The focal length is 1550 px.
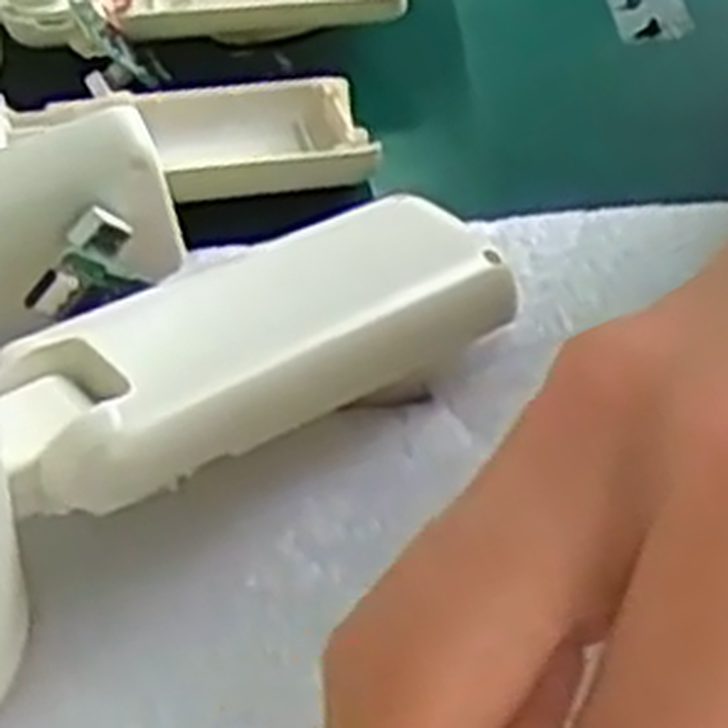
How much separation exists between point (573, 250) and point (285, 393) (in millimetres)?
87

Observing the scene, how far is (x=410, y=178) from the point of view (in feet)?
1.286

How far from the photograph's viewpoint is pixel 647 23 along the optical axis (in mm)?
415

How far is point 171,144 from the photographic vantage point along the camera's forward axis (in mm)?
378

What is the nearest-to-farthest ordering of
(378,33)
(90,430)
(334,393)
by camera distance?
1. (90,430)
2. (334,393)
3. (378,33)

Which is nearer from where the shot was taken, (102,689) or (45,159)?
(102,689)

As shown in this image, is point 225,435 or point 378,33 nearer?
point 225,435

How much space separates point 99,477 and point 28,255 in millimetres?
57

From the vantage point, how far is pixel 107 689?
26.9cm

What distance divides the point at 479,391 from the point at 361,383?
0.030 metres

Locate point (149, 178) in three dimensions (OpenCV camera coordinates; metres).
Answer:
(-0.042, -0.036, 0.304)

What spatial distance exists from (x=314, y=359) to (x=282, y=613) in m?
0.046

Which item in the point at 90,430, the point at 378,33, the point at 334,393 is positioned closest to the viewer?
the point at 90,430

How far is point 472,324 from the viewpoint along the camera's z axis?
31.1cm

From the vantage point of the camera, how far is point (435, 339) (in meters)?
0.306

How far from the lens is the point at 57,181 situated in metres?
0.302

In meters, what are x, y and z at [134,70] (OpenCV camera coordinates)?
(-0.058, -0.074, 0.388)

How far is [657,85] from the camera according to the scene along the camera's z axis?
0.407 m

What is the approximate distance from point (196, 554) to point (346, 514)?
0.029m

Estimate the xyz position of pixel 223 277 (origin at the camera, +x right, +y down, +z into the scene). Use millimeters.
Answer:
(-28, -17, 307)

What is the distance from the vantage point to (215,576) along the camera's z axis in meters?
0.282

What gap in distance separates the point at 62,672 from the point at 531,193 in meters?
0.184

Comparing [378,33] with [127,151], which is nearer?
[127,151]
